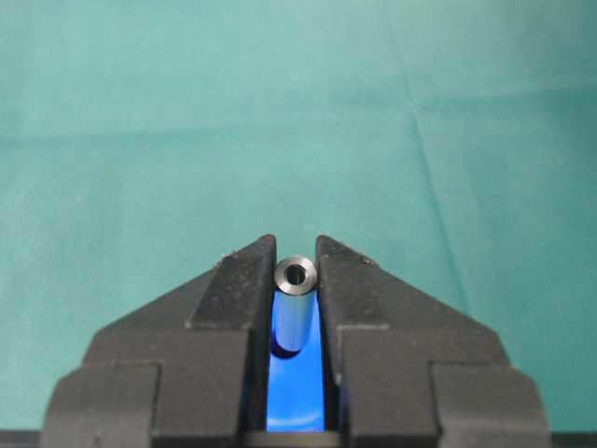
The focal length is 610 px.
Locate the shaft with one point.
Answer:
(294, 312)

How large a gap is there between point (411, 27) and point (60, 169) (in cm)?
22.3

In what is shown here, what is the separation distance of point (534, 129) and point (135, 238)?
222 millimetres

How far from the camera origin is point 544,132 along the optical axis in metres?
0.334

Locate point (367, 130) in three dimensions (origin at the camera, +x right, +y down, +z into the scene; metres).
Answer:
(0.040, -0.056, 0.333)

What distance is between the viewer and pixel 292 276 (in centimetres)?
14.6

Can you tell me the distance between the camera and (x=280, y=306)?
14.5 cm

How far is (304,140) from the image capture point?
32.9cm

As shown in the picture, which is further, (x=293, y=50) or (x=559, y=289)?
(x=293, y=50)

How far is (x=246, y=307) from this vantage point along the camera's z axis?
0.342ft

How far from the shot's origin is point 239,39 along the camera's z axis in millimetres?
366

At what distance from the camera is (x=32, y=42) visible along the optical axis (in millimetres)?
362

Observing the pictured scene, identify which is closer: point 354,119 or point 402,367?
point 402,367

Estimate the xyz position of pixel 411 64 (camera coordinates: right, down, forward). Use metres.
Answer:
(0.069, -0.099, 0.358)

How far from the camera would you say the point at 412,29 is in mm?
373

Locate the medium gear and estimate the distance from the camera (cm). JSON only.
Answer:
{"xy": [296, 398], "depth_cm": 21.5}

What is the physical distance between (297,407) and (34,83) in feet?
0.813

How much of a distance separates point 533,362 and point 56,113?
27.6cm

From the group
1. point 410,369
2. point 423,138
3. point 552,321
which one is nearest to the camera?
point 410,369
